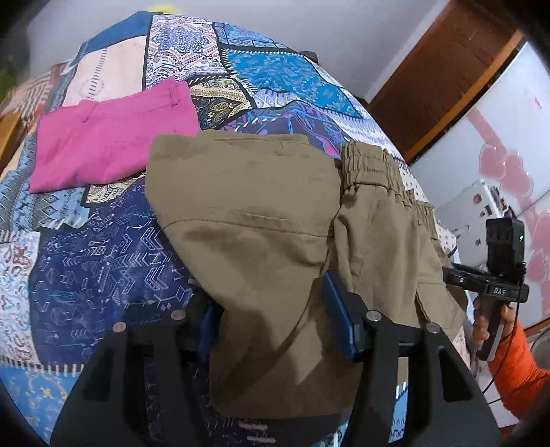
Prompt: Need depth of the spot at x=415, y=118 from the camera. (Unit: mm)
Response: 1545

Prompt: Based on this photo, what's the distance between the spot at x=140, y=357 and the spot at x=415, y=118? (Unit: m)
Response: 2.294

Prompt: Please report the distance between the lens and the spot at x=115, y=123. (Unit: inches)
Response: 8.2

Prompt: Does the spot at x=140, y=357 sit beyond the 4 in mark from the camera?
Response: nope

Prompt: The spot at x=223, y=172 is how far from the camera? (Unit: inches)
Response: 4.9

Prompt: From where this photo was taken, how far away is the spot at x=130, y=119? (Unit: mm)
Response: 217

